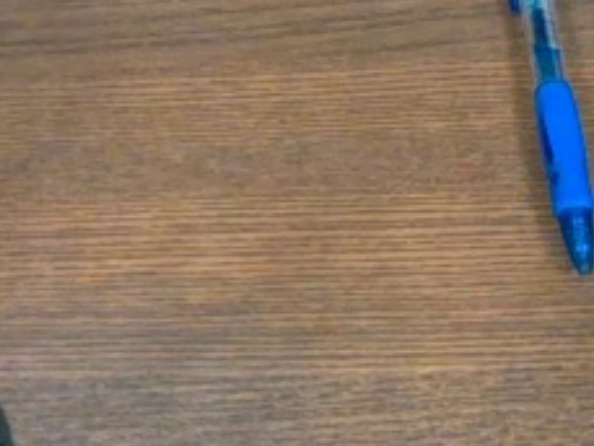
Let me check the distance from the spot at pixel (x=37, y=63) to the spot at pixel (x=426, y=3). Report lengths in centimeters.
12.7 cm

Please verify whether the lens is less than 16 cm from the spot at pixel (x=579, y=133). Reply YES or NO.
NO

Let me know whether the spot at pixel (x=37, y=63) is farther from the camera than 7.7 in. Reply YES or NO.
YES

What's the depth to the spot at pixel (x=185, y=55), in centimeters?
27.3 cm

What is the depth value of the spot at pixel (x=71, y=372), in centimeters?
22.9 cm

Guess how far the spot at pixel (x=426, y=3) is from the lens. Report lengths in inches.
10.4 in

